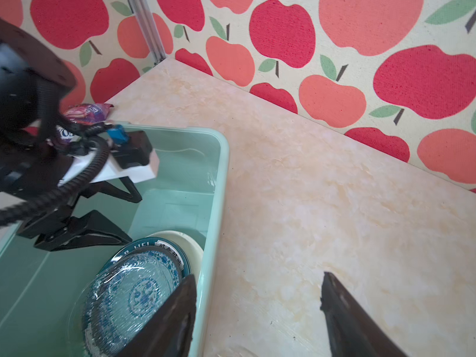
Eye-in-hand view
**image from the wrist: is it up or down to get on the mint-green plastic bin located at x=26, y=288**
Down.

